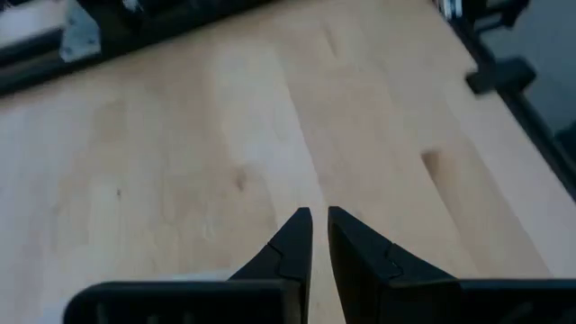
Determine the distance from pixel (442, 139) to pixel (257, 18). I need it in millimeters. Around 233 mm
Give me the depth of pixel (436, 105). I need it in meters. Around 0.251 m
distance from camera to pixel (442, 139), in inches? Around 9.4 in
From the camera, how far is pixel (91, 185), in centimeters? Around 28.0 cm
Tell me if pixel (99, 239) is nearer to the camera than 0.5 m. Yep
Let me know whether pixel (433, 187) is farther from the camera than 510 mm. Nope
